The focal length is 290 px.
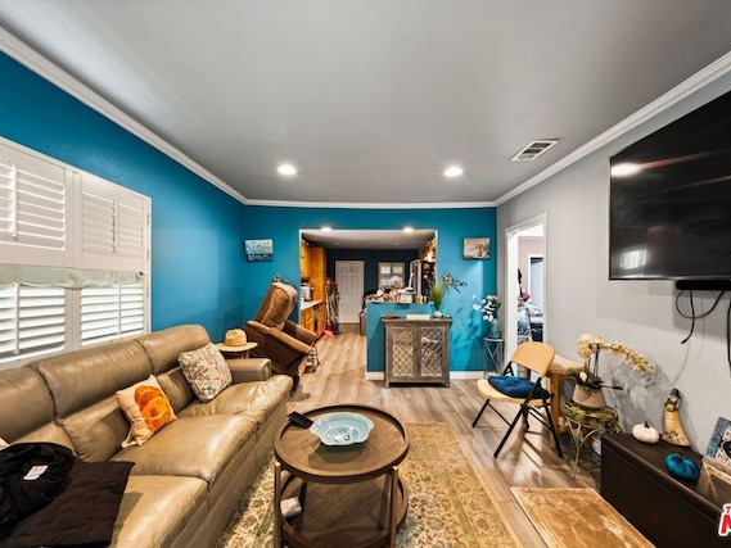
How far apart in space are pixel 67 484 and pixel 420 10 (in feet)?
7.85

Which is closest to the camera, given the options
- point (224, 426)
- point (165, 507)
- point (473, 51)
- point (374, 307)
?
point (165, 507)

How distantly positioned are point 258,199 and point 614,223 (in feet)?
13.4

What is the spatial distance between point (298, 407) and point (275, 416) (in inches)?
33.9

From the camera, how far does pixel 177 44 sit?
1.46m

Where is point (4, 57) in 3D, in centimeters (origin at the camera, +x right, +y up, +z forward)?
(-180, 108, 149)

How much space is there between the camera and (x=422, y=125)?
7.13 feet

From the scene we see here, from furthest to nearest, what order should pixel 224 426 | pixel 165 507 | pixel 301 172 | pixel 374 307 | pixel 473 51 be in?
pixel 374 307 > pixel 301 172 > pixel 224 426 > pixel 473 51 > pixel 165 507

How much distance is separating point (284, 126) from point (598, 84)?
2.04 meters

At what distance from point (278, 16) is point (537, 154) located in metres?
2.40

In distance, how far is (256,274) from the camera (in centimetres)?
441

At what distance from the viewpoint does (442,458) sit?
91.3 inches

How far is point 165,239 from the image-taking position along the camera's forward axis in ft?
8.79

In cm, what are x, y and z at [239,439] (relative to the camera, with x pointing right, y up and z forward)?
(-76, -100, 179)

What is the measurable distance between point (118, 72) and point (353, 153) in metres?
1.63

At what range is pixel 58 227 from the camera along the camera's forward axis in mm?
1757

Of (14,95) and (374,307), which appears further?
(374,307)

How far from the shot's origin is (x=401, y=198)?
4.12 m

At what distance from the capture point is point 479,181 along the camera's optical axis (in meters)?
3.41

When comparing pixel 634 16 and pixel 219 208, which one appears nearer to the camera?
pixel 634 16

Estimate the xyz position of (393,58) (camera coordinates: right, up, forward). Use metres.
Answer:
(0.15, 1.12, 1.52)

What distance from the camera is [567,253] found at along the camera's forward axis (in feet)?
9.22

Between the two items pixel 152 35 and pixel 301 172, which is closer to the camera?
pixel 152 35
